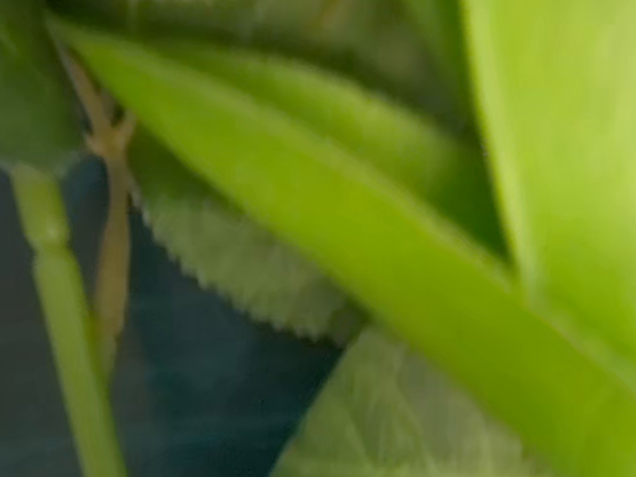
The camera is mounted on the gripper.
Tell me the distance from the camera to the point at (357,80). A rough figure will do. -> 0.07 m
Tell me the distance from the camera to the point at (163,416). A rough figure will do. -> 0.09 m
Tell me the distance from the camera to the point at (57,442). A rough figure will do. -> 0.09 m
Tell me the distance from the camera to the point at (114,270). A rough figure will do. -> 0.08 m
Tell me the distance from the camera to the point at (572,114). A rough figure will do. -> 0.05 m
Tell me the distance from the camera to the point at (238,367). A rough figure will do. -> 0.09 m
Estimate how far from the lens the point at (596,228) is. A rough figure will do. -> 0.05 m
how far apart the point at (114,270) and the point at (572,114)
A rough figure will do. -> 0.06 m
